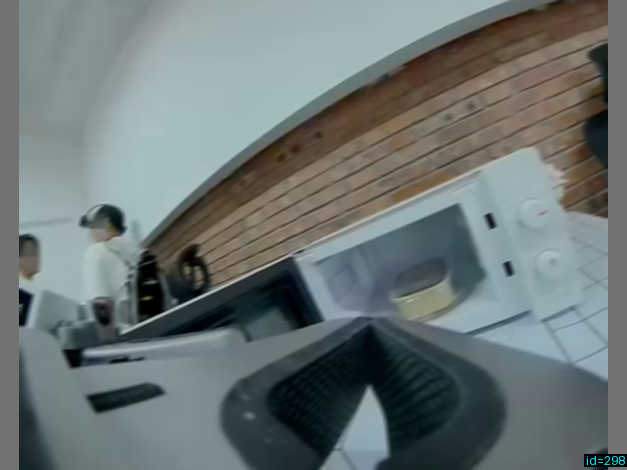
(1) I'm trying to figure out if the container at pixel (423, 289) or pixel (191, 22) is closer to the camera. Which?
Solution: the container at pixel (423, 289)
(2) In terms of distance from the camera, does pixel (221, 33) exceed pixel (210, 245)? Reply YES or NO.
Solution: NO
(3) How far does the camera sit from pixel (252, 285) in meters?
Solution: 0.352 metres
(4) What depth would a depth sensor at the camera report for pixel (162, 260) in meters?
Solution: 1.657 metres
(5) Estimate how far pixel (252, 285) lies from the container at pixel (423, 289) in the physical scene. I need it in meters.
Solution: 0.278 metres
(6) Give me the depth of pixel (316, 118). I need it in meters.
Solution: 0.835 metres
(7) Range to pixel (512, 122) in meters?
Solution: 0.502 metres
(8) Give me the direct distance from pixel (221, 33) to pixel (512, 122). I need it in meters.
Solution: 1.219 metres
